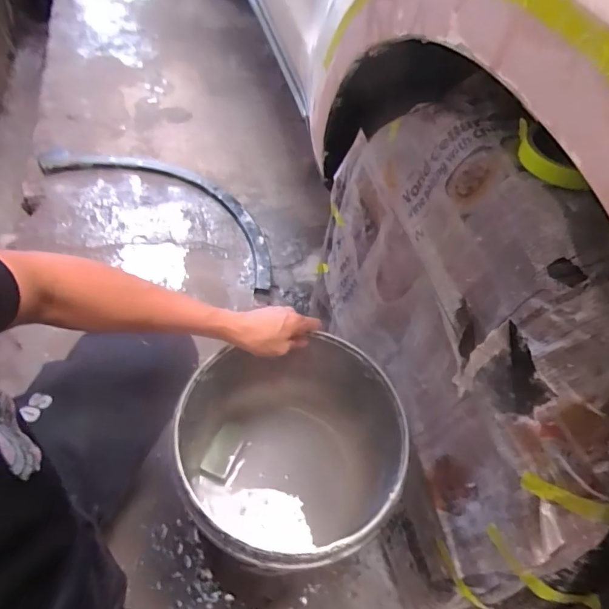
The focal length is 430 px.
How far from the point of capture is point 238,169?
1.452 metres

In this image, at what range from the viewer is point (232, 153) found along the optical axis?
58.41 inches

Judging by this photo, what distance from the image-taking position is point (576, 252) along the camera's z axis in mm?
370

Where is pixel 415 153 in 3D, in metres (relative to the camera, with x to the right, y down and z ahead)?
(0.138, -0.188, 0.540)

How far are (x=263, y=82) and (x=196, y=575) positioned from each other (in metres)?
1.670

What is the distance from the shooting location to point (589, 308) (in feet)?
1.183

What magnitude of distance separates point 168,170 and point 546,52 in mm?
1198

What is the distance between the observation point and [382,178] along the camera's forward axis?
24.48 inches

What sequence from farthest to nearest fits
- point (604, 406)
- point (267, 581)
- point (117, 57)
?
point (117, 57)
point (267, 581)
point (604, 406)

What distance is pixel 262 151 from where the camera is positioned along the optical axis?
59.31 inches

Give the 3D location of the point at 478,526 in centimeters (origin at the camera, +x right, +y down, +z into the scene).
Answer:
(20.5, 26.0, 50.9)

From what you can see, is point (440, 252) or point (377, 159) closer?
point (440, 252)

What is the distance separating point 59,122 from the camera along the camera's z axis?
1406 mm

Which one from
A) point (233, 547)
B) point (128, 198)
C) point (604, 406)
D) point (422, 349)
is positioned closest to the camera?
point (604, 406)

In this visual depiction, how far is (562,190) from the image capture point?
0.396m

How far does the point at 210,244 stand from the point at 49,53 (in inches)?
42.30

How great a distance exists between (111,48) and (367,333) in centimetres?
162.9

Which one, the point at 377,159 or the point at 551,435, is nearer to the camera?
the point at 551,435

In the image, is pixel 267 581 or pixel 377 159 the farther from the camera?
pixel 267 581

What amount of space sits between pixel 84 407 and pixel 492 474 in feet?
1.783

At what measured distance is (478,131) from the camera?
0.464m

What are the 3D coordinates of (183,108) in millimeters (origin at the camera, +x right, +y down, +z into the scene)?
(-424, -688, 1521)

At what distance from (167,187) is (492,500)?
3.853ft
